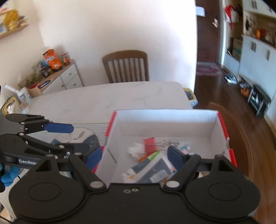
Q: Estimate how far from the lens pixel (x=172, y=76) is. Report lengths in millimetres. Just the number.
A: 1266
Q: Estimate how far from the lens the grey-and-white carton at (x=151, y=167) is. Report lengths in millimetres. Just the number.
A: 258
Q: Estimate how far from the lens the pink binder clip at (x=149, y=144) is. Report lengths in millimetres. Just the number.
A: 325
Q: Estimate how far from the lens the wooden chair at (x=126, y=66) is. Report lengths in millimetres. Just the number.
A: 1205
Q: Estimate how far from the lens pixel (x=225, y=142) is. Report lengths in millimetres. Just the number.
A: 222
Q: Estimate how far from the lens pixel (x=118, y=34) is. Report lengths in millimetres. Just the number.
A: 1017
